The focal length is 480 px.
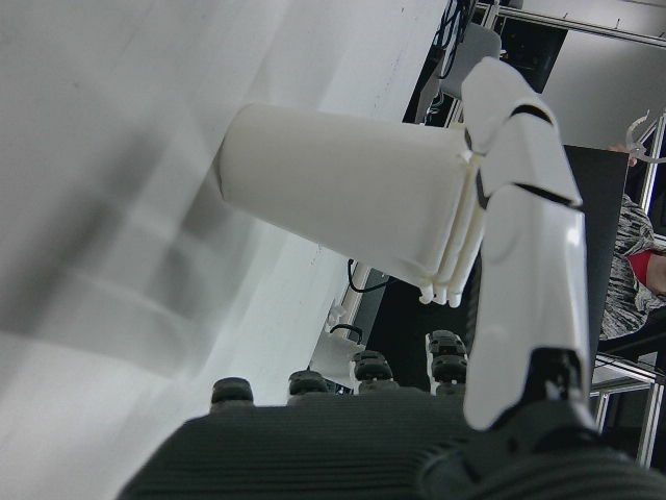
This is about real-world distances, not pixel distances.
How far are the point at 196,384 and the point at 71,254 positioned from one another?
13.8 cm

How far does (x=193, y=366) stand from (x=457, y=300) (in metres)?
0.147

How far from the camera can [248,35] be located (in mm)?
210

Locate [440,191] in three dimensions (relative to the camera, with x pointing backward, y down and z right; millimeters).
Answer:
(-180, -23, 40)

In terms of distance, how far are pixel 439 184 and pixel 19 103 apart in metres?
0.133

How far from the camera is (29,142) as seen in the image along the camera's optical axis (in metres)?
0.126

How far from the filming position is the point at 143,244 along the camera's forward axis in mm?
186

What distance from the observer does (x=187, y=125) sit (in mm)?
189

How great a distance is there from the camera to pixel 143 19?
150mm

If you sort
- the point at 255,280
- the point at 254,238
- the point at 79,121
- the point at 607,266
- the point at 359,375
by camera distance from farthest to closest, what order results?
1. the point at 607,266
2. the point at 255,280
3. the point at 254,238
4. the point at 359,375
5. the point at 79,121

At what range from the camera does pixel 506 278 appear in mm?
81

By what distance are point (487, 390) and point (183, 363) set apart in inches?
7.84

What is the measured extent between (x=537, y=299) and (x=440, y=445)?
3.0cm

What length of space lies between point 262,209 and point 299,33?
0.105 m

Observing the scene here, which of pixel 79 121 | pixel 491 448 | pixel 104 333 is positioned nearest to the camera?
pixel 491 448

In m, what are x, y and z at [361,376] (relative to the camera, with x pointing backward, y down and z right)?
(-0.201, 0.051, 0.011)

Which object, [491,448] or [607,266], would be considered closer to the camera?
[491,448]

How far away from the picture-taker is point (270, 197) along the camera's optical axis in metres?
0.213

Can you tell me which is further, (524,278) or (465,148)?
(465,148)

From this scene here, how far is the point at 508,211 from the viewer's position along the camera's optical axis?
0.271ft

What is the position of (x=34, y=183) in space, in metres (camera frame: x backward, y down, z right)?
(-0.132, -0.019, -0.082)

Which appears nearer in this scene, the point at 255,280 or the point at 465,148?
the point at 465,148

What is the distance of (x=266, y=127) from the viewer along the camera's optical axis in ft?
0.702
